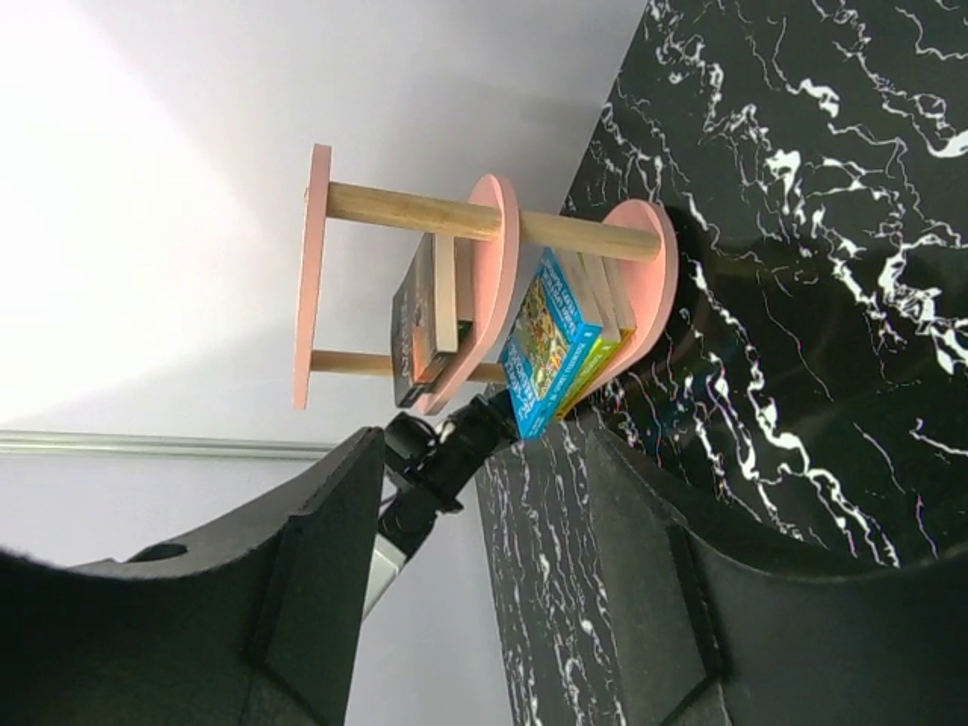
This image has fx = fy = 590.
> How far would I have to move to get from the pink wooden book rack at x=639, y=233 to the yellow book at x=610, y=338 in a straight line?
10.5 centimeters
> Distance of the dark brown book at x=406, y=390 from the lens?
68.0 centimeters
